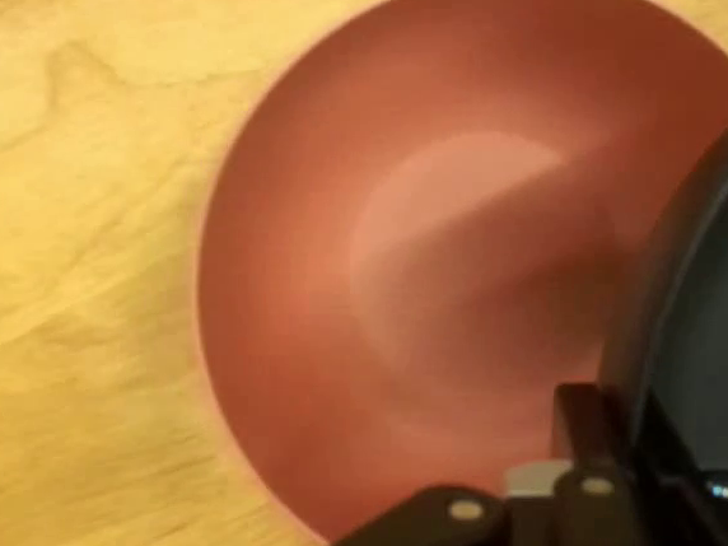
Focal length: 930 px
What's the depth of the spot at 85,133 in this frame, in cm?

30.6 centimeters

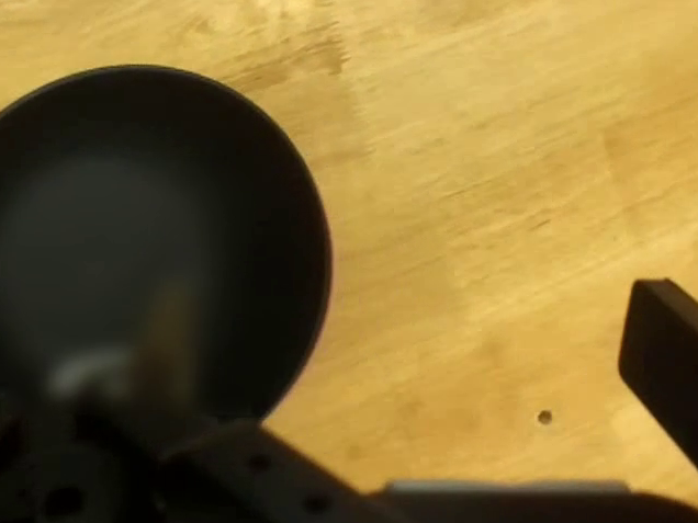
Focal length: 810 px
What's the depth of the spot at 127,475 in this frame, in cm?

10.6 centimeters

